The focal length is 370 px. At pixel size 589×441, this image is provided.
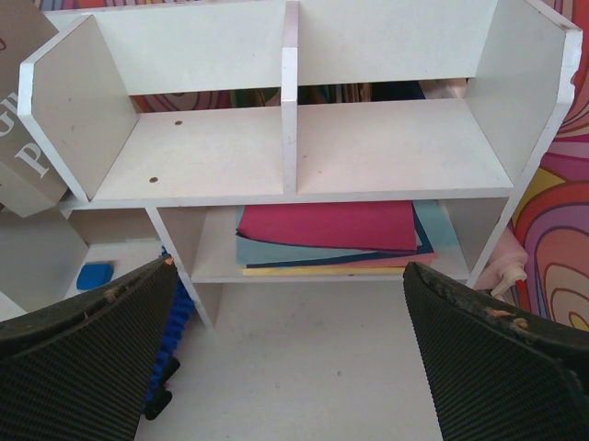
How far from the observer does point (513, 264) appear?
491 millimetres

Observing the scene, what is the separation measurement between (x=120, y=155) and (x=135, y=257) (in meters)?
0.274

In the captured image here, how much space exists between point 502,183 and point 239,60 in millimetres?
270

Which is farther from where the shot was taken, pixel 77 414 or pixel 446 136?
pixel 446 136

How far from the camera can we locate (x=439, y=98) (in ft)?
1.393

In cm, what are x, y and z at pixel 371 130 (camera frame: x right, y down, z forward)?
(7.8, -9.5, 36.7)

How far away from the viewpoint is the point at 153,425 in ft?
1.392

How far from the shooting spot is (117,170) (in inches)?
13.88

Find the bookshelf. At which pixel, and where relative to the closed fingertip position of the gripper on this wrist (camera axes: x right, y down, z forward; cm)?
(294, 175), offset (0.3, -5.7, 14.9)

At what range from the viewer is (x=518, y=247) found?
49.3 centimetres

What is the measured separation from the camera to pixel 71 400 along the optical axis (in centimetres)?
8.0

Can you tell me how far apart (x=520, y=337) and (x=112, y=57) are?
16.35 inches

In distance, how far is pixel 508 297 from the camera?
542 millimetres

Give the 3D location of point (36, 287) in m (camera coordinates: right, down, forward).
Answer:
(-0.358, 0.087, 0.503)

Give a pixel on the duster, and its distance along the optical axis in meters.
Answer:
(176, 341), 0.455 meters

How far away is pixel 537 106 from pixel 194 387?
1.505 ft

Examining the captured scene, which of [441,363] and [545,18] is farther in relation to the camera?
[545,18]

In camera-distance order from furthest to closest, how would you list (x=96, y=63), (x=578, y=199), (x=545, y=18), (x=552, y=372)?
(x=578, y=199)
(x=96, y=63)
(x=545, y=18)
(x=552, y=372)

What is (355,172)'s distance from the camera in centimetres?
32.5
